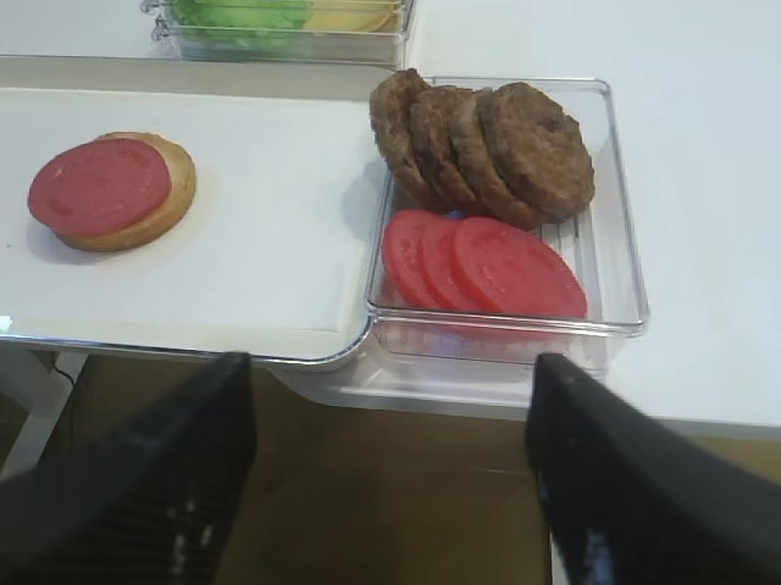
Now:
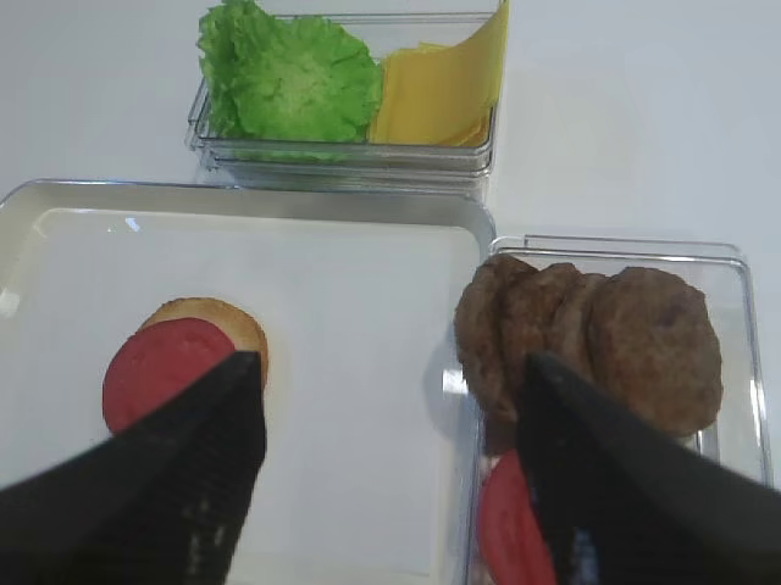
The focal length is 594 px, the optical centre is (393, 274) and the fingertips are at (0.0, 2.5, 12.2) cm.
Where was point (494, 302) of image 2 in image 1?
[404, 93]
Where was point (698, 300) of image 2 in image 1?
[573, 124]
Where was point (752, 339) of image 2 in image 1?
[617, 158]
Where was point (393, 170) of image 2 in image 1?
[322, 47]
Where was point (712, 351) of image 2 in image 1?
[585, 162]
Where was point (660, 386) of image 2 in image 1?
[541, 161]
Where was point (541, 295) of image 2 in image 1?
[442, 95]
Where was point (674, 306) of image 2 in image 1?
[552, 120]
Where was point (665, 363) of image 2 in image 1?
[546, 152]
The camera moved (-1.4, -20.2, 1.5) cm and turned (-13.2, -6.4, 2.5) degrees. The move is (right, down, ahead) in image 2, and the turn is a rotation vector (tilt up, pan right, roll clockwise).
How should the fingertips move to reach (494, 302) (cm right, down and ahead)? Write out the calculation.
Same point in image 1: (404, 93)
Lens distortion: small
Without the rotation = (404, 93) rotated by (13.2, 6.4, -2.5) degrees = (464, -75)
Parallax in y = -75 − 302 = -377 px
Pixels from centre = -75 − 274 = -349 px
Depth = (focal length × move down − pixels from centre × move ahead) ÷ parallax = (594 × (-20.2) − (-349) × 1.5) ÷ (-377) = (-11998.8 − (-523.5)) ÷ (-377) = -11475.3 ÷ (-377) = 30.4 cm
Right of the camera = (x − centre x) × depth ÷ focal length = (494 − 393) × 30.4 ÷ 594 = 5.2 cm
Down from the camera = (y − centre y) × depth ÷ focal length = (302 − 274) × 30.4 ÷ 594 = 1.4 cm
From the fingertips = (right, down, depth) − fingertips = (5.2, 1.4, 30.4) − (0.0, 2.5, 12.2) = (5.2, -1.1, 18.2) cm
Between the fingers? no
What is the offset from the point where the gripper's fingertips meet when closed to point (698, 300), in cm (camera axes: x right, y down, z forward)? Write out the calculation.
Same point in image 1: (573, 124)
Lens distortion: small
Without the rotation = (573, 124) rotated by (13.2, 6.4, -2.5) degrees = (659, -55)
Parallax in y = -55 − 300 = -355 px
Pixels from centre = -55 − 274 = -329 px
Depth = (focal length × move down − pixels from centre × move ahead) ÷ parallax = (594 × (-20.2) − (-329) × 1.5) ÷ (-355) = (-11998.8 − (-493.5)) ÷ (-355) = -11505.3 ÷ (-355) = 32.4 cm
Right of the camera ≈ 16.4 cm
Down from the camera ≈ 1.4 cm
From the fingertips = (right, down, depth) − fingertips = (16.4, 1.4, 32.4) − (0.0, 2.5, 12.2) = (16.4, -1.1, 20.2) cm
Between the fingers? no
